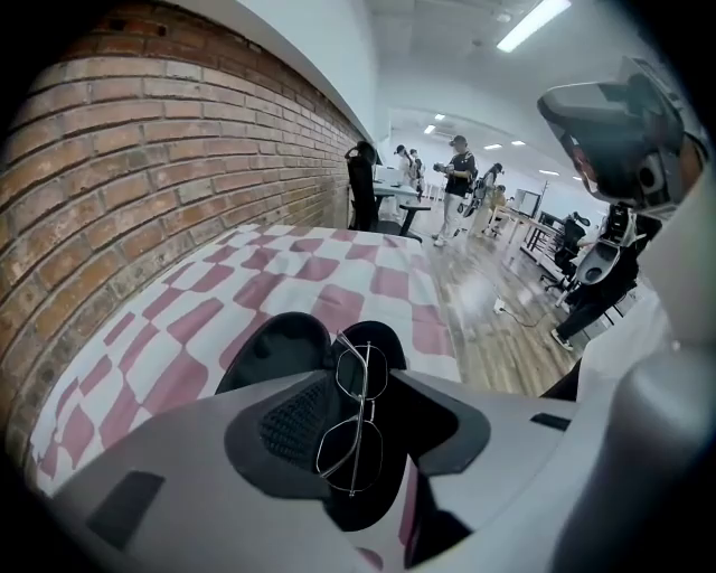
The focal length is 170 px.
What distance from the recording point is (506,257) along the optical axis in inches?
90.64

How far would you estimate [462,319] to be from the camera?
122.0cm

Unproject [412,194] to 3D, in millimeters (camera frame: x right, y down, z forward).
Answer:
(587, -1018, 1642)

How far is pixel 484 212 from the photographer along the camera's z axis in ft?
9.000

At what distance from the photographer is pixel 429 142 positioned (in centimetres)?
390.6

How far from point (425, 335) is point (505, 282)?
229.1 cm

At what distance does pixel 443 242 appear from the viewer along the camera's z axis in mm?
2390

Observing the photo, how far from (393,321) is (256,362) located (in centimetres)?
16.3

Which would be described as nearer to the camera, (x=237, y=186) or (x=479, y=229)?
(x=237, y=186)

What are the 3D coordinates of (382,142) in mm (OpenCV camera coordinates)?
(413, -2499, 2355)

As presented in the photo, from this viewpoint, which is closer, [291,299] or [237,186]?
[291,299]

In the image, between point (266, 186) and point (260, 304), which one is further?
point (266, 186)

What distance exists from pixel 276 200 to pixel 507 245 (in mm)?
4135

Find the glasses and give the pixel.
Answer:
(364, 383)

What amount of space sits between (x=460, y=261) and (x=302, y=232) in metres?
2.217

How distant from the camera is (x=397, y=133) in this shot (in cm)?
402.1

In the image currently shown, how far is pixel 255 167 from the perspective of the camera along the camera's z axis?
0.498 m

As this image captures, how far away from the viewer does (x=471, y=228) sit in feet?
9.966
